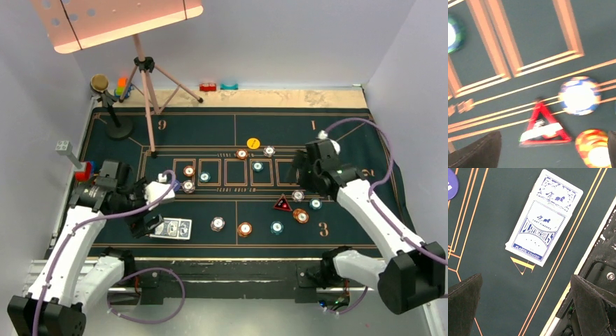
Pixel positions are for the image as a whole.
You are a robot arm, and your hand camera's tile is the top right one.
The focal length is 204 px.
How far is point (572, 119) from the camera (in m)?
0.25
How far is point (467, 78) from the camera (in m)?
0.26
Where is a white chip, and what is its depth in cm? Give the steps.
Position in the image: (579, 95)
Edges: (559, 100), (599, 91)
Size in the image = √((599 - 559)² + (100 - 91)²) = 41 px
Physical size ≈ 4.5 cm
Depth = focal length × physical size / size in the image = 204 × 4.5 / 41 = 22.4 cm
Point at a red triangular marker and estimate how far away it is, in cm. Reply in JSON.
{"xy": [545, 127], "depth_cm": 24.9}
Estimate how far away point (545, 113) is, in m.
0.24
